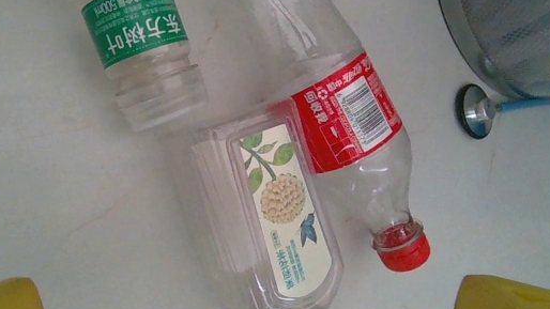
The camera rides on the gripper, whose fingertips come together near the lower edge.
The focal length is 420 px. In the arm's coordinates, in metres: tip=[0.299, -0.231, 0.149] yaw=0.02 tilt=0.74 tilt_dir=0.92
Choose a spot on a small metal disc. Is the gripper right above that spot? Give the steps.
Small metal disc: pixel (478, 109)
Going straight down, the gripper lands at: (118, 240)
Gap right in the picture: about 0.285 m
Gap up in the picture: about 0.084 m
Picture right, in the arm's axes = (cos(yaw), sin(yaw)) = (cos(0.02), sin(0.02)) = (1.000, 0.020)
Picture up, in the arm's axes = (-sin(yaw), cos(yaw)) = (-0.020, 1.000)
Move = gap right * picture right + gap up * picture up = 0.285 * (1.000, 0.020) + 0.084 * (-0.020, 1.000) = (0.283, 0.090) m
Goal = tip + move = (0.299, -0.231) + (0.283, 0.090) = (0.582, -0.141) m
Distance to move = sqrt(0.283^2 + 0.090^2) = 0.297 m
Lined up (within 0.02 m)? 0.297 >= 0.02, so no
